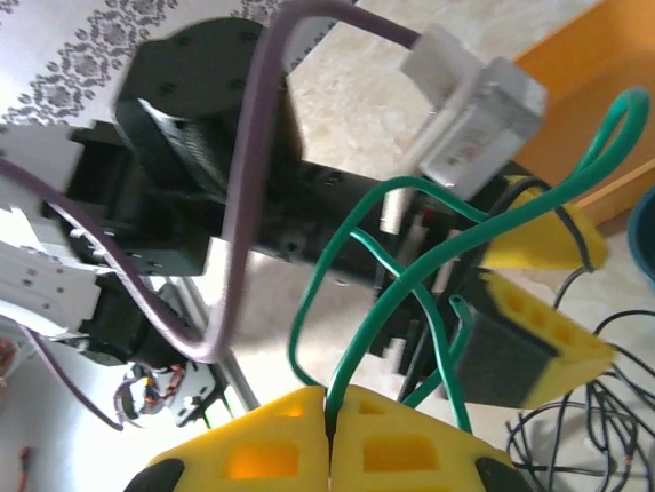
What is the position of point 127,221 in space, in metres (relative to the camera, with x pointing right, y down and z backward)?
(-0.100, -0.012, -0.223)

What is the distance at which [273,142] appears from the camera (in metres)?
0.179

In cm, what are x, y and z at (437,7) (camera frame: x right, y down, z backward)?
(14.6, -31.8, -59.3)

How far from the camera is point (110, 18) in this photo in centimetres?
60.1

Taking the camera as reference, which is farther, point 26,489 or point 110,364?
point 26,489

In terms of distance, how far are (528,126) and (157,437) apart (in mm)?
516

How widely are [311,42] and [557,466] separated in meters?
0.706

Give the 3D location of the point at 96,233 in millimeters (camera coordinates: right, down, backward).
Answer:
(-111, -6, -214)

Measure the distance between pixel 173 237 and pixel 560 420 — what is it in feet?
0.937

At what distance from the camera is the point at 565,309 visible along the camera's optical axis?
1.145 feet

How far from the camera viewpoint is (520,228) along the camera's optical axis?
23.3cm

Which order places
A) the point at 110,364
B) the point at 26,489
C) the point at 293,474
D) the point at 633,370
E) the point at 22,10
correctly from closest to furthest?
the point at 293,474 < the point at 633,370 < the point at 110,364 < the point at 22,10 < the point at 26,489

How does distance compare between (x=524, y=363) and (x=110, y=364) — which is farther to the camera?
(x=110, y=364)

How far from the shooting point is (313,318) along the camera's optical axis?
471mm

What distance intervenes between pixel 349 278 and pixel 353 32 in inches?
22.06

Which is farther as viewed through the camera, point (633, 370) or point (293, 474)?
point (633, 370)

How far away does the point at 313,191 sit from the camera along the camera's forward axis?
220 millimetres

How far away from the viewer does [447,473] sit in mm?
61

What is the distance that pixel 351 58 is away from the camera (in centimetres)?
64.2

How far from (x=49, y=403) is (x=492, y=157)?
2.392 ft

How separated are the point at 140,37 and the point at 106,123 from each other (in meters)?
0.467

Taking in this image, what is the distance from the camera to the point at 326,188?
22.1 cm

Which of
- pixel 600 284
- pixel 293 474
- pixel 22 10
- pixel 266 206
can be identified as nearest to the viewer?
pixel 293 474
